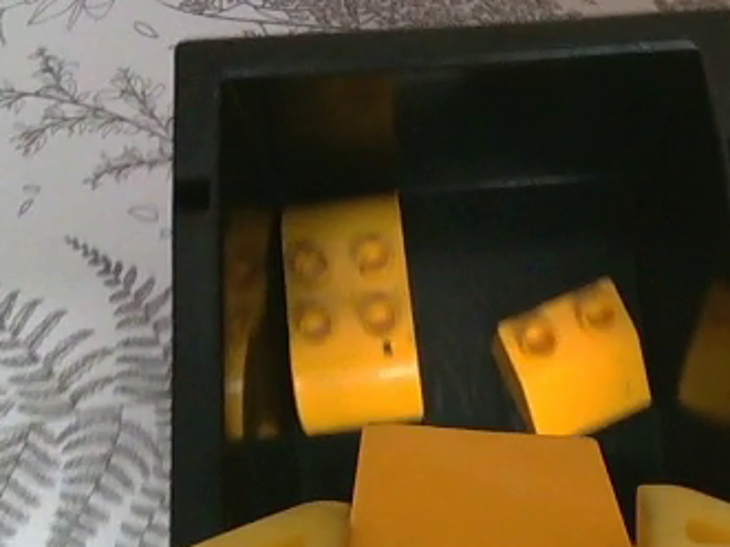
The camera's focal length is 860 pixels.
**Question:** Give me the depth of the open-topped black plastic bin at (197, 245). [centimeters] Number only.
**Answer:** 17.1

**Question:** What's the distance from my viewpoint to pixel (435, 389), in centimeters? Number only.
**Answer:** 23.6

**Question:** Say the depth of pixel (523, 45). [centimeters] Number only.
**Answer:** 17.6

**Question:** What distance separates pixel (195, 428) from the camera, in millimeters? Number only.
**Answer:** 163

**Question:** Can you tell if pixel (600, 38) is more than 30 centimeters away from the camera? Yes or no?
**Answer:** no

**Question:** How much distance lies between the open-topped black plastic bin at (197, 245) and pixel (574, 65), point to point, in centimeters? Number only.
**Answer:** 8.6

